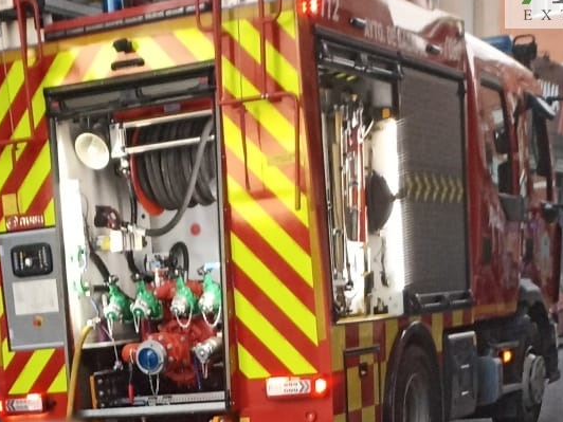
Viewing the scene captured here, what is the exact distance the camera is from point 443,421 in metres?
7.43

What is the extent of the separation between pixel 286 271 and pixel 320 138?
74cm

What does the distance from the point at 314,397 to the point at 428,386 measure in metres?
1.49

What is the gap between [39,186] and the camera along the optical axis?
21.3 ft

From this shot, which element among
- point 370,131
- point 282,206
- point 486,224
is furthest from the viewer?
point 486,224

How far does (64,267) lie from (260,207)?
1.28 m

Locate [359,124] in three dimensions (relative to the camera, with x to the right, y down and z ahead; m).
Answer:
(0.47, -0.53, 6.88)

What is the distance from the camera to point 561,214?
1004 cm

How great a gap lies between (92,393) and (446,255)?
2.60 metres

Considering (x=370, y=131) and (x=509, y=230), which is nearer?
(x=370, y=131)

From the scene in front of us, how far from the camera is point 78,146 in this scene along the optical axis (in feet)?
21.9

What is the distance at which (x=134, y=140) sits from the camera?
266 inches

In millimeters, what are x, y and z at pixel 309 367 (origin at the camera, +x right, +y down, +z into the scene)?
(146, 825, 5897)

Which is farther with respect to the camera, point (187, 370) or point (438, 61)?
point (438, 61)

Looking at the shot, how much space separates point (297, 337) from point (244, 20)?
5.62 feet

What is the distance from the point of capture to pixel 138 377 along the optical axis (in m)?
6.51

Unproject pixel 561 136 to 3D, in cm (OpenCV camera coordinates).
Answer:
(547, -145, 2257)

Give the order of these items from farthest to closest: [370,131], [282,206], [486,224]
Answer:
[486,224] > [370,131] > [282,206]

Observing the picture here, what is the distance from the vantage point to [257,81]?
595cm

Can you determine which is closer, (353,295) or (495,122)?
(353,295)

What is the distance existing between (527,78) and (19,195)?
4.80m

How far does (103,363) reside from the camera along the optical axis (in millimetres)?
6528

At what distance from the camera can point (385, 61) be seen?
6855mm
